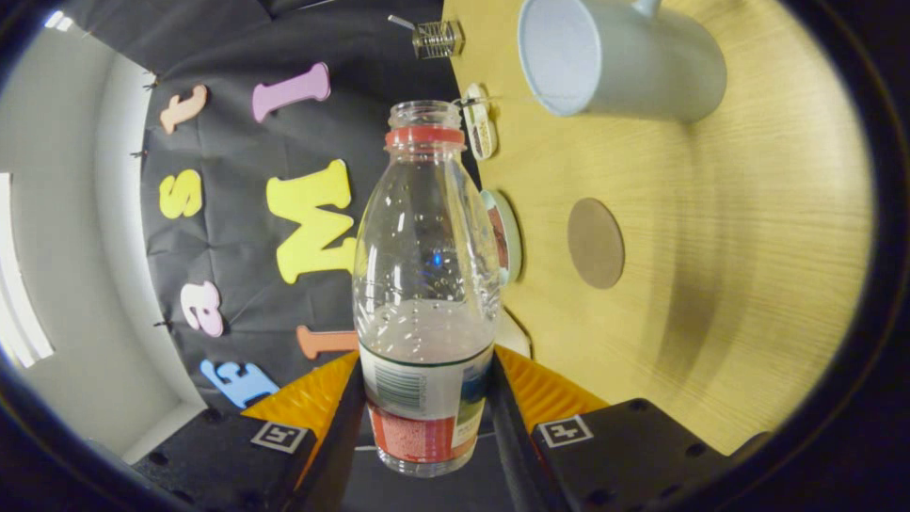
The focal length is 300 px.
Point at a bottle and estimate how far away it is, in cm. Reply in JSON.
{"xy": [427, 278], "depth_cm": 9.9}
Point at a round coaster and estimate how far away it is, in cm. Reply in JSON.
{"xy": [595, 235], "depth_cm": 24.0}
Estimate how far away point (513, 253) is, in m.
0.432
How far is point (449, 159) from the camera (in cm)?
10.8
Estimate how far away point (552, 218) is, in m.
0.320
